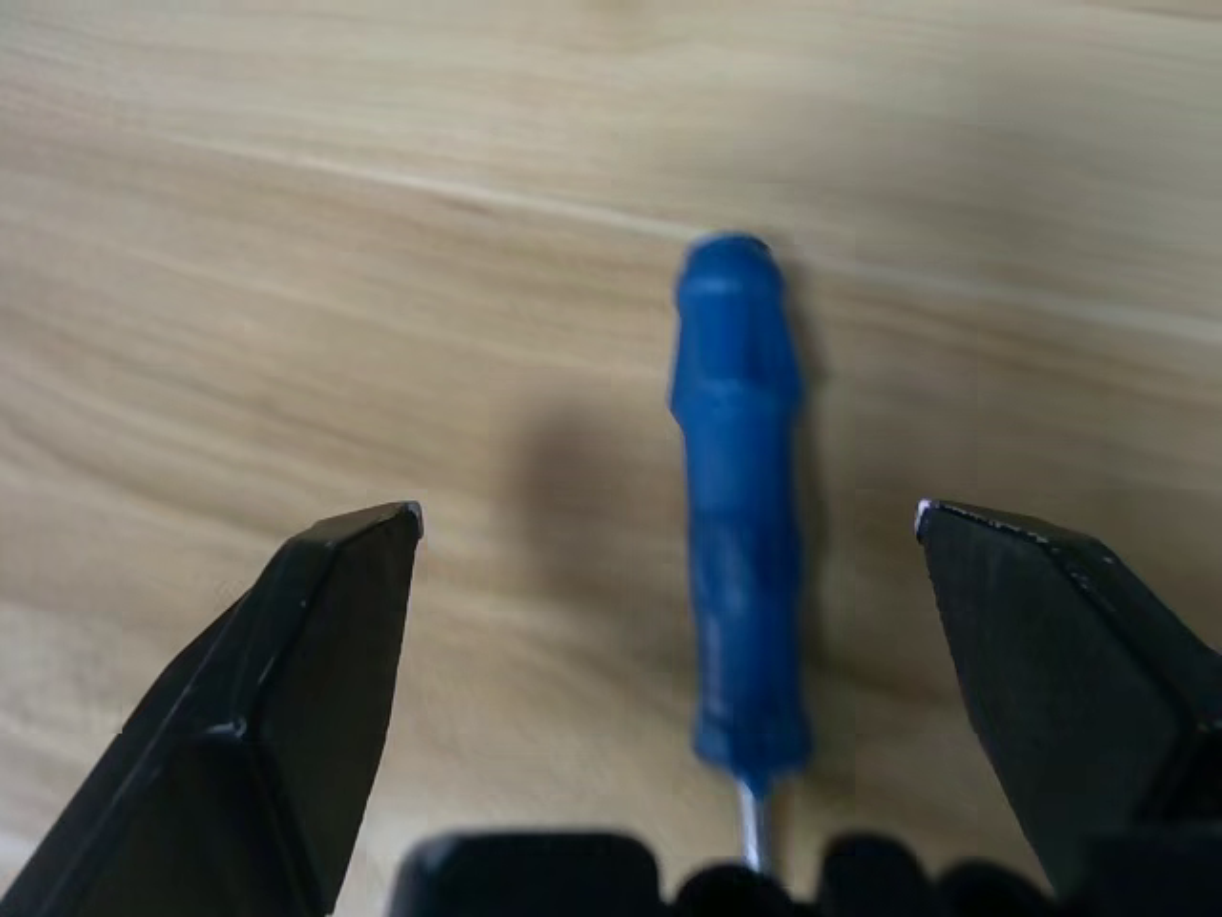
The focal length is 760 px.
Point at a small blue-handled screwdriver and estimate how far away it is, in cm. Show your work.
Position in the image: (736, 386)
Endpoints: (690, 554), (801, 551)
Size in pixels = √((801 − 690)² + (554 − 551)²) = 111 px
Actual size ≈ 1.7 cm
Depth = focal length × actual size / size in pixels = 760 × 1.7 / 111 = 11.6 cm
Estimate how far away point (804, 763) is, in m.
0.120
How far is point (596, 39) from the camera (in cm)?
16.4
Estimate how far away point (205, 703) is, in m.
0.061
